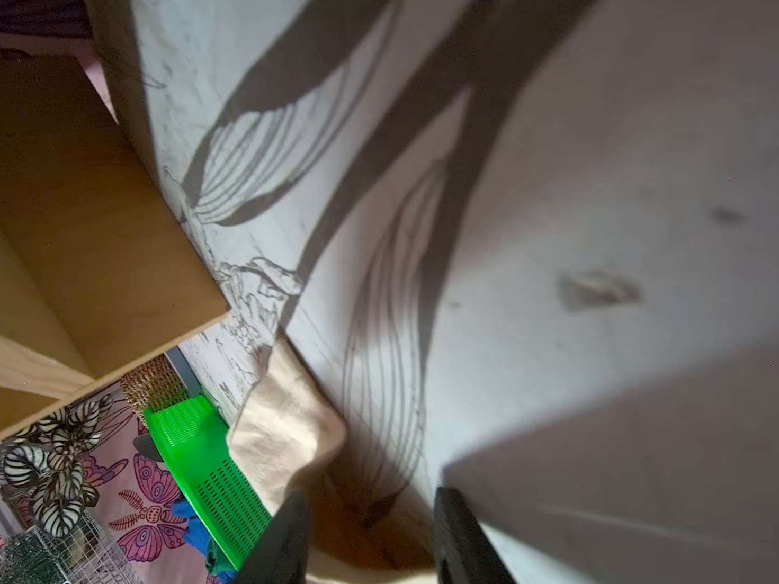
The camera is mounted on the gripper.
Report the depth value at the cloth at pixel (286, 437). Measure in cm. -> 16.0
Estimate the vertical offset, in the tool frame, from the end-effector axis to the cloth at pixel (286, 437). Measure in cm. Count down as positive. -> +3.2
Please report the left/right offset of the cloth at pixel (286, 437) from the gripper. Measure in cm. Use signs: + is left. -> +4.1
